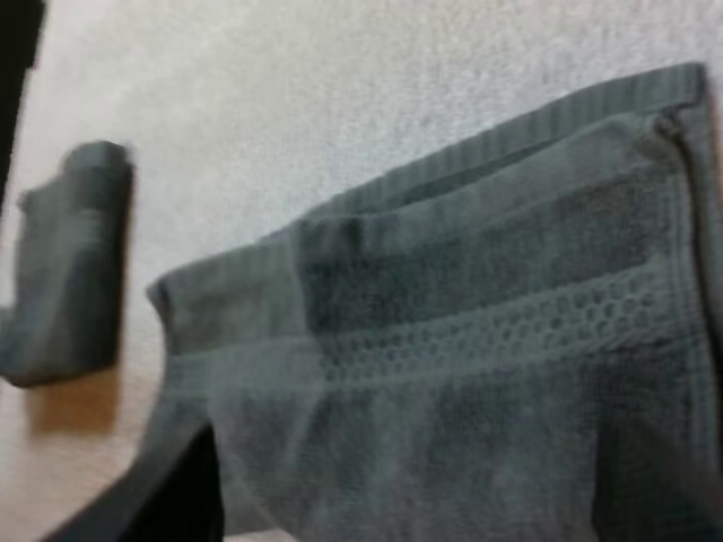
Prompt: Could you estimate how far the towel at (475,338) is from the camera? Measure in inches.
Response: approximately 9.7in

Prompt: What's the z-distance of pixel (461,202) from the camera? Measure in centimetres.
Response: approximately 26.0cm

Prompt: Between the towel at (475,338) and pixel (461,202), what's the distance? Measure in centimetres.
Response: approximately 5.2cm

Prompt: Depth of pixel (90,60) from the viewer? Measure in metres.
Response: approximately 0.570m

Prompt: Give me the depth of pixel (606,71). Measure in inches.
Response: approximately 9.0in

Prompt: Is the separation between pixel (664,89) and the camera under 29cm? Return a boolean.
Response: true

